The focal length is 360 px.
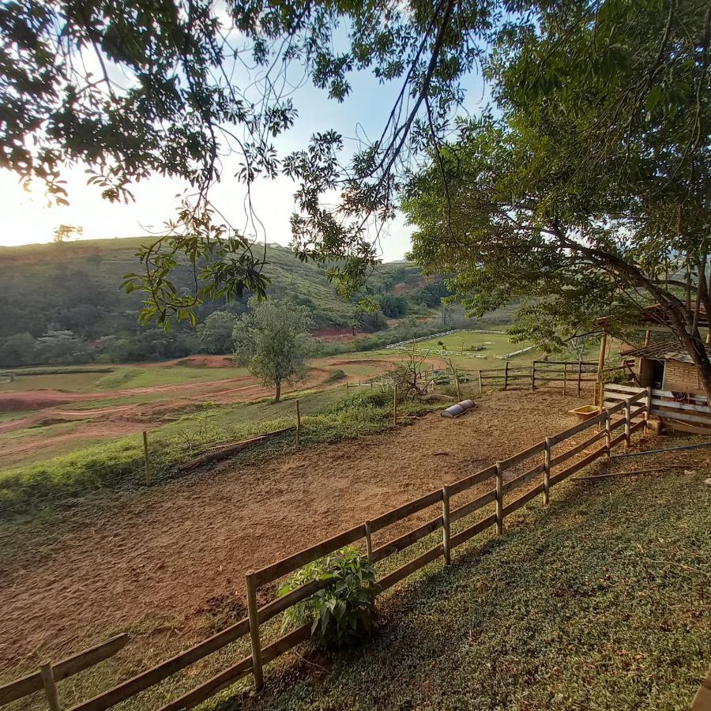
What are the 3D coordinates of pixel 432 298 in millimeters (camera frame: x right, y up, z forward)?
(15700, 11674, 73438)

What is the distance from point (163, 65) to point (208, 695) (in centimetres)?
461

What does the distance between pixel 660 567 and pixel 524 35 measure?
6.03 meters

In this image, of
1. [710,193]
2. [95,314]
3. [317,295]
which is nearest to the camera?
[710,193]

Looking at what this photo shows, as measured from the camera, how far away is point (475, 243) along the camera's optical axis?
749 cm

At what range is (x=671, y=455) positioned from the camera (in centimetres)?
733

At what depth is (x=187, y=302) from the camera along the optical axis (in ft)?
8.30

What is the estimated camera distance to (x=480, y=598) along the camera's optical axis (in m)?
3.72

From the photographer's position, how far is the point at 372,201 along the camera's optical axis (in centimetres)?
367

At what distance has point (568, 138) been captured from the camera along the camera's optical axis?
16.2 feet

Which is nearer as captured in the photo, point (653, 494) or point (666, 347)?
point (653, 494)

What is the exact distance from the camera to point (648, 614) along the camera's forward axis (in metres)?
3.22

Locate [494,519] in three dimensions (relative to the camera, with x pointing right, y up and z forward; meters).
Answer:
(1.99, -2.34, 5.14)

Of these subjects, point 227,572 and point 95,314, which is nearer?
point 227,572

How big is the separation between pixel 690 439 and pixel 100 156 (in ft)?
37.0

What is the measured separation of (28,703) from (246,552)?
9.11 feet

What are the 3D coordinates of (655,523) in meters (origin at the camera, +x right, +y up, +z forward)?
(3.95, -2.21, 4.75)

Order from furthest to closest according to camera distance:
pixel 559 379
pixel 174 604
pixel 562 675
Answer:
pixel 559 379, pixel 174 604, pixel 562 675

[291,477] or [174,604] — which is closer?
[174,604]

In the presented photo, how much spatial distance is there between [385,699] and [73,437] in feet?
62.8

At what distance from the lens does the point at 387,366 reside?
3597cm

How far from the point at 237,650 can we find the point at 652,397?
32.8 feet

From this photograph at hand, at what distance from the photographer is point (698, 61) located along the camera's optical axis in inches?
121
